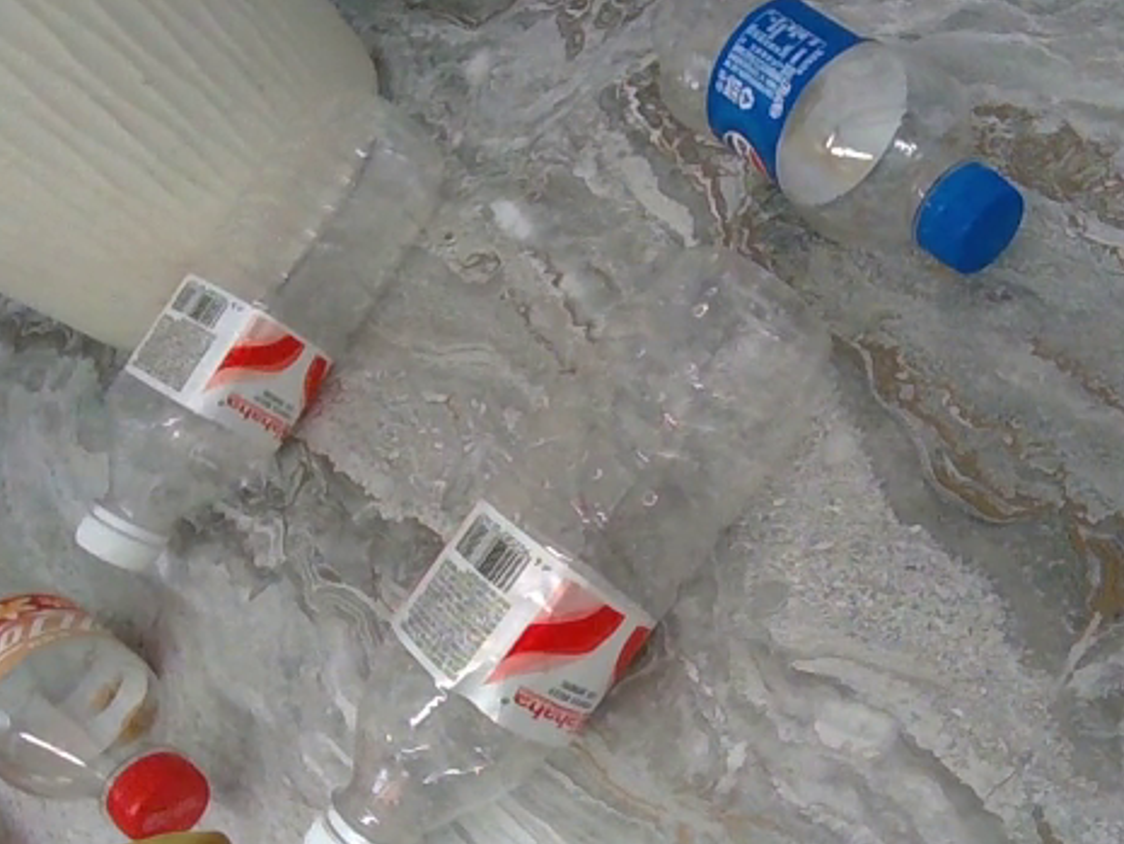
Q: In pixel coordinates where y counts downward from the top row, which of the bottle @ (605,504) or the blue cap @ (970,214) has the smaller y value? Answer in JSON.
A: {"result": "the blue cap"}
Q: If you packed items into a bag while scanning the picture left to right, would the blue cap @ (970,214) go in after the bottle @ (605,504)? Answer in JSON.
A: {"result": "yes"}
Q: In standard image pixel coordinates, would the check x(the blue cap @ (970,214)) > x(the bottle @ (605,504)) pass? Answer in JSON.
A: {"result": "yes"}
